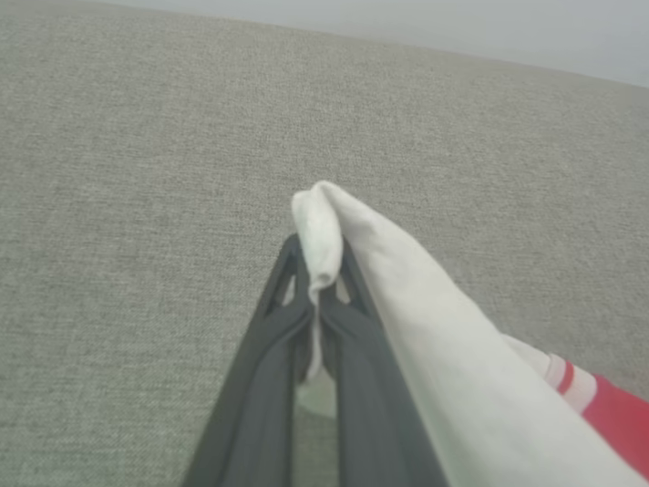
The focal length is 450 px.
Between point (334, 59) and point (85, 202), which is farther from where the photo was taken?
point (334, 59)

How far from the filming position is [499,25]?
1.653 feet

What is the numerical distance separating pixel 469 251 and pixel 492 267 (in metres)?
0.012

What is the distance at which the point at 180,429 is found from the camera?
14.0cm

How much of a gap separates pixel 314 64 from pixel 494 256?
17.5cm

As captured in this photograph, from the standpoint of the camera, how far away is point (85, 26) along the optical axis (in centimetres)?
28.5

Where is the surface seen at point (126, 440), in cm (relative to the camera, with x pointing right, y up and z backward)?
(-5.8, -5.8, -13.6)

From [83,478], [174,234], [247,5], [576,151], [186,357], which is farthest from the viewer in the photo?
[247,5]

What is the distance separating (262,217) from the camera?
19.5 cm

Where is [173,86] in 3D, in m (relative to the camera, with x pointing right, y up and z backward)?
(-0.085, 0.090, -0.251)

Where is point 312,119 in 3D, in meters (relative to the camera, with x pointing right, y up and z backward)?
(-0.007, 0.070, -0.247)

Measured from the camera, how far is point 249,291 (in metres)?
0.172

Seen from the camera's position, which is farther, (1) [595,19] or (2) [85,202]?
(1) [595,19]

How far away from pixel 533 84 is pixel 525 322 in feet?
0.705

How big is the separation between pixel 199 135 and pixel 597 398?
206 mm

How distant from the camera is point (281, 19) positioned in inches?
19.32

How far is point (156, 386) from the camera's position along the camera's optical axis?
14.6 centimetres

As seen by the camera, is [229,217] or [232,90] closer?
[229,217]

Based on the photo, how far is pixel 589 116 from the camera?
0.300 meters

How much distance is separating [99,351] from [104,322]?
10 mm

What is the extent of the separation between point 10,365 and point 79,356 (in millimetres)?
20

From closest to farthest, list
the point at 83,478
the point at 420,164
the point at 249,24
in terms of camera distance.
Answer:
1. the point at 83,478
2. the point at 420,164
3. the point at 249,24

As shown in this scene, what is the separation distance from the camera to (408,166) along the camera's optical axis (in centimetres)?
23.2
